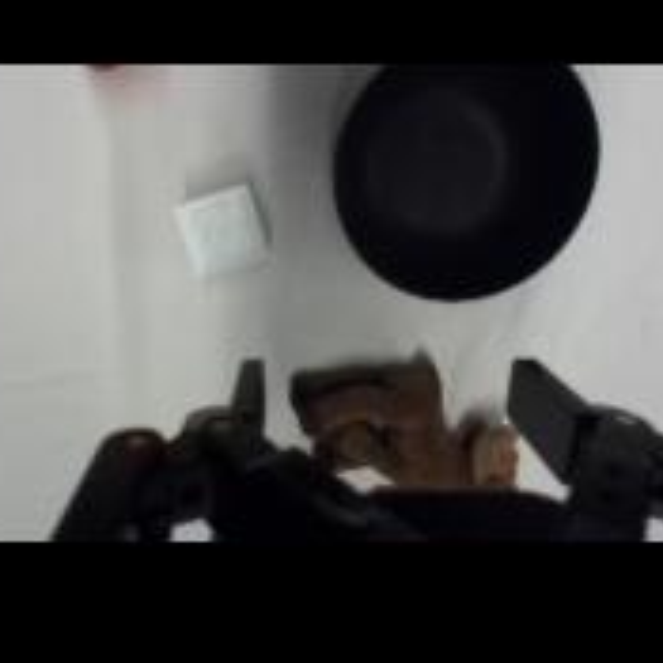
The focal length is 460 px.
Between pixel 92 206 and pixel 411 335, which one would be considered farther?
pixel 411 335

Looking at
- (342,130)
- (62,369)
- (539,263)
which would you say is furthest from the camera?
(62,369)

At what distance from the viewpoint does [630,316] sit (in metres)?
0.412

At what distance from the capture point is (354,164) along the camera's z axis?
33.2 cm

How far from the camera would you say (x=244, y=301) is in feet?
1.262

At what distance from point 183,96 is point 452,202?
221 mm

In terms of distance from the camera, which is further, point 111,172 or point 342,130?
point 111,172

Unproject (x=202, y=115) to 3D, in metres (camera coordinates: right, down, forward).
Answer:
(-0.097, -0.163, 0.334)

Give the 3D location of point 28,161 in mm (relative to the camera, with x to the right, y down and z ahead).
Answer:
(-233, -132, 335)

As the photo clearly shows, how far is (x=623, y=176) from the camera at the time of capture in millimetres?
371

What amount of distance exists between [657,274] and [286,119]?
33.6cm

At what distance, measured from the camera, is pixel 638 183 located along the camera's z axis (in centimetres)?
37.4

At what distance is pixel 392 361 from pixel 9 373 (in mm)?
338

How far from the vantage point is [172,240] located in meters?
0.364

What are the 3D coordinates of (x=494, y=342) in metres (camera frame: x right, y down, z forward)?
(0.143, 0.010, 0.412)

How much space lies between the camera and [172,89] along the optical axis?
0.326 metres

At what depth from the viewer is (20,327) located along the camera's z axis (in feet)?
1.247

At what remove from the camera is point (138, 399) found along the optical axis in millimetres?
409

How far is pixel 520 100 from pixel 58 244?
0.368m

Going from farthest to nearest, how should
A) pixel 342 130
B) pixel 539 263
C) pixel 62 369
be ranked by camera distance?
pixel 62 369 > pixel 539 263 > pixel 342 130

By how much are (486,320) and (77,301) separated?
0.350 m

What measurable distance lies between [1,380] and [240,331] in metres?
0.218

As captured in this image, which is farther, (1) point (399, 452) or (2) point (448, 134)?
(1) point (399, 452)
